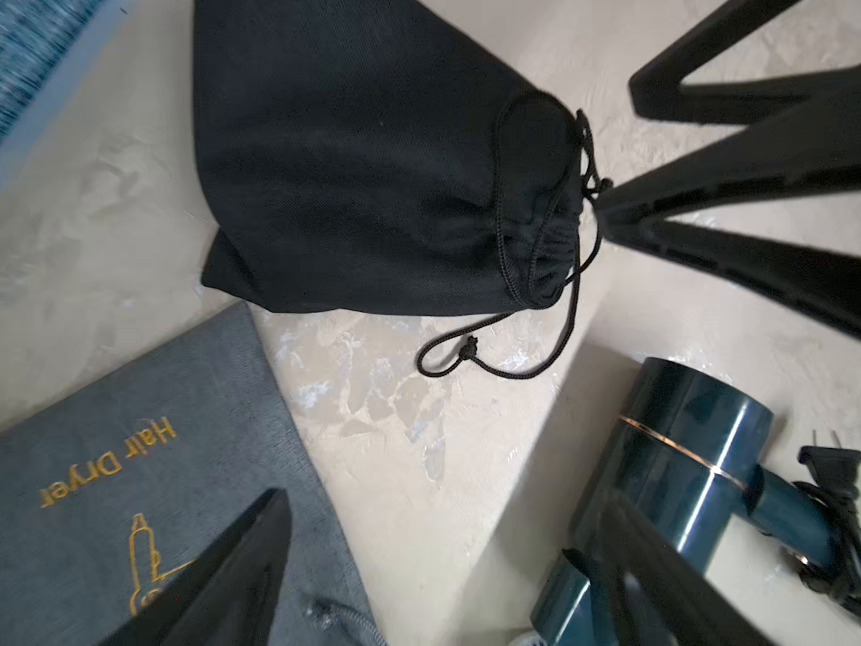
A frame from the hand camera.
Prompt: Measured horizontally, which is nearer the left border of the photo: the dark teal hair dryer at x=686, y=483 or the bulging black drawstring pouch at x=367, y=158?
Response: the bulging black drawstring pouch

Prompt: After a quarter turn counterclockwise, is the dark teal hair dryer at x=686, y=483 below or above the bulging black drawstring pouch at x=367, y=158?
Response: above

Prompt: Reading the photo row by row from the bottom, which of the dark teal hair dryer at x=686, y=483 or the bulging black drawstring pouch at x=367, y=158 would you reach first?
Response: the dark teal hair dryer

